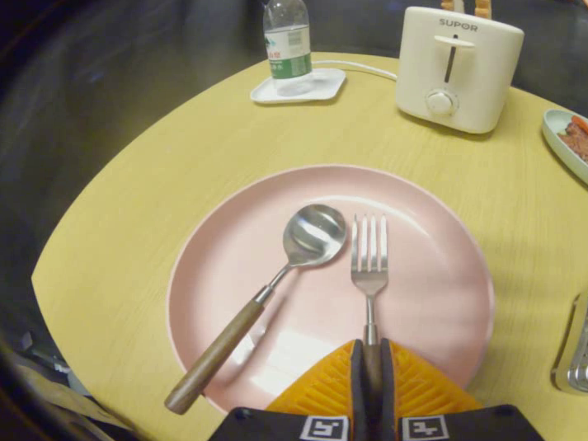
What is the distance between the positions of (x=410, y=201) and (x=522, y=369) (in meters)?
0.170

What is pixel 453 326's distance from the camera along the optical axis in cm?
13.3

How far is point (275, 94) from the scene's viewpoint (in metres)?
0.393

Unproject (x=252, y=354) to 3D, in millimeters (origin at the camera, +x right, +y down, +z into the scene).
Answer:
(-34, 100, 160)

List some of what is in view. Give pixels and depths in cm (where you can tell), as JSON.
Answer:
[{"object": "clear plastic water bottle", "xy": [287, 38]}, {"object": "cream toaster", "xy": [456, 67], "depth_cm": 18.9}, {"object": "light yellow wood-grain table", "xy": [188, 170], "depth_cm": 31.9}, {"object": "fork", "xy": [369, 260], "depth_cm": 17.7}, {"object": "pink plate", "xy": [435, 260], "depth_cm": 16.6}, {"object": "spoon", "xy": [254, 310], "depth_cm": 15.2}]

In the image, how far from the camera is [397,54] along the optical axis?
517 millimetres

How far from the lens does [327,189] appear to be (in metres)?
0.218

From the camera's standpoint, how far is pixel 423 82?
23.2 cm

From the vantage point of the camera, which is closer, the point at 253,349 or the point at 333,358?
the point at 333,358

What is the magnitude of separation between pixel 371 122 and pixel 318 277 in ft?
0.746

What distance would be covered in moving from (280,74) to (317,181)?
248mm

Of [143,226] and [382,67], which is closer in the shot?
[143,226]

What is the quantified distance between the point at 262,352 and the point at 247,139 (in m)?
0.274

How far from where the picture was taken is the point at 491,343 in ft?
0.418

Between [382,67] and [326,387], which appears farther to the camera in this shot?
[382,67]

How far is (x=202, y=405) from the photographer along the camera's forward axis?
153 mm

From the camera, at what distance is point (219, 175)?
29.5cm

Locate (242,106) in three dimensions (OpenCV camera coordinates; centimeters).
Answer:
(-9.7, -20.7, 39.9)
